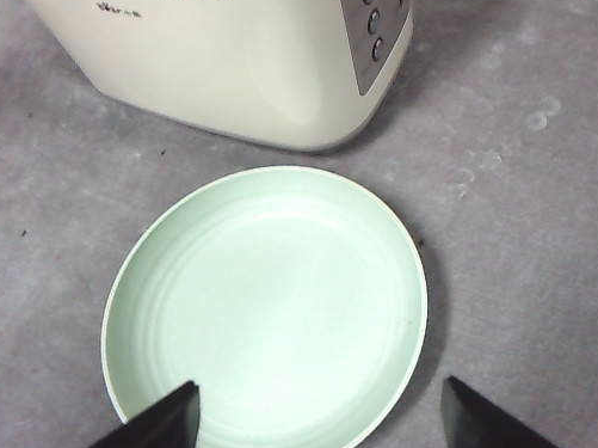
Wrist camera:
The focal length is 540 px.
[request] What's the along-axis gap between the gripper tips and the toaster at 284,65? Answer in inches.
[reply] 8.6
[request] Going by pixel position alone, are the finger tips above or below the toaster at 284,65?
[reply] Below
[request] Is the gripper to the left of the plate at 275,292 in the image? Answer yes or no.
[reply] No
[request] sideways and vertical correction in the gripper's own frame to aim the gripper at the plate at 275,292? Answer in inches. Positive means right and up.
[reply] (-1.2, -2.7)
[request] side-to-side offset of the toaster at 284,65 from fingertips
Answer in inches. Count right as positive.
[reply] -0.8
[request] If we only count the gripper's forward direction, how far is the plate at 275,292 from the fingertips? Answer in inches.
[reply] 8.4
